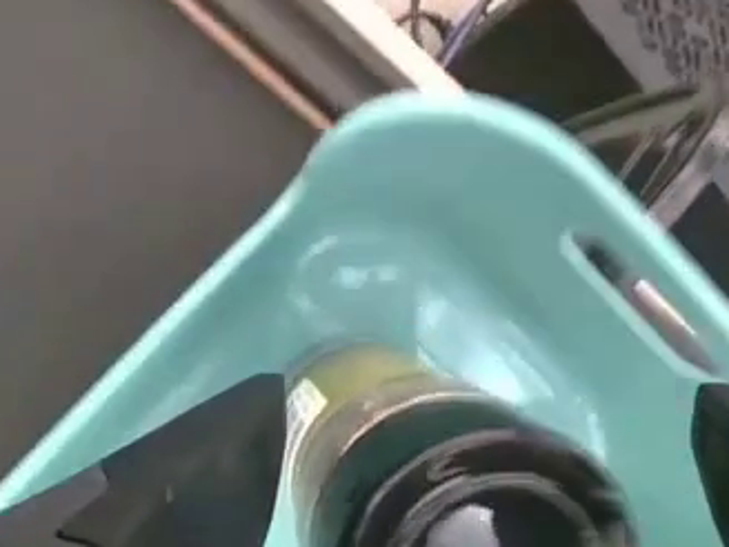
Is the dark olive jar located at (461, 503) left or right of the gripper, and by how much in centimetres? 0.7 left
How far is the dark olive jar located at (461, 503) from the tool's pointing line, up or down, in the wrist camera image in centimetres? 0.4 down
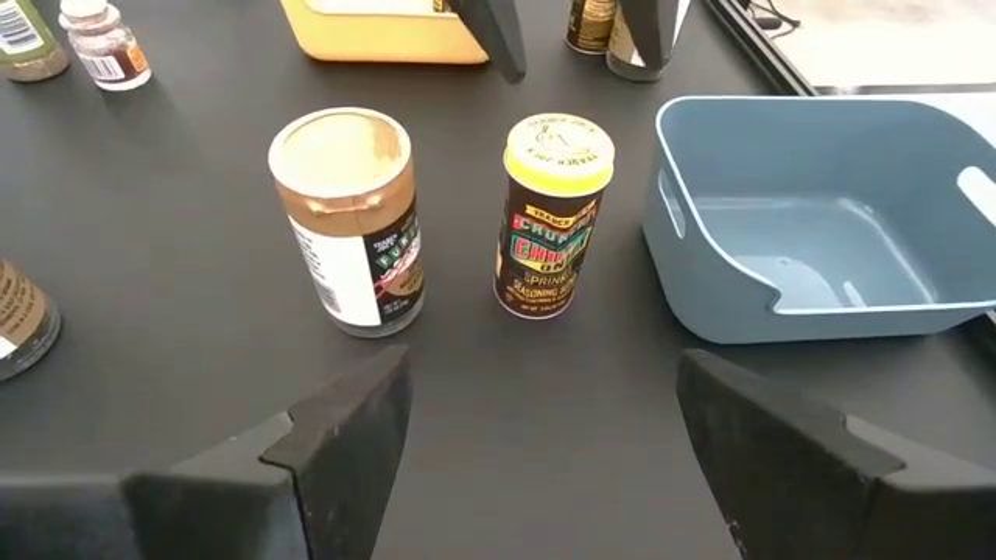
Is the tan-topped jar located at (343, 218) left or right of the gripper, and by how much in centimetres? 7.3 left
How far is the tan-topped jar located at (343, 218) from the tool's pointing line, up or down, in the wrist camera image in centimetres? 0.9 up
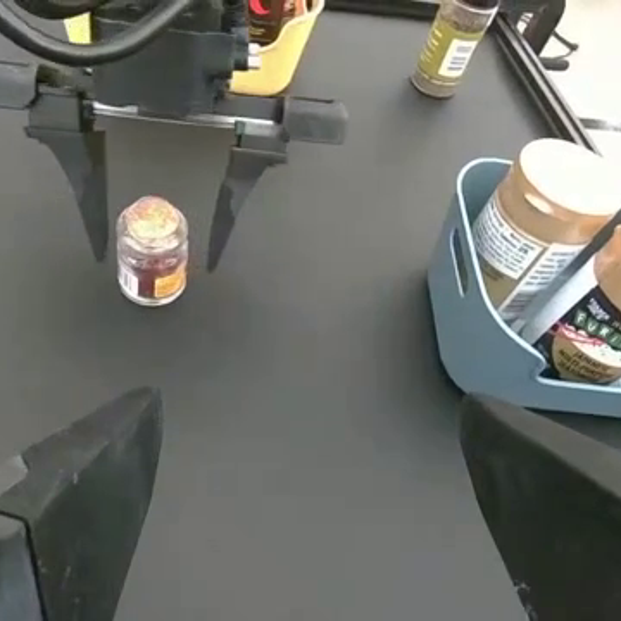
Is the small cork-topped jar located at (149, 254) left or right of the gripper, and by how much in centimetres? 7.4 left
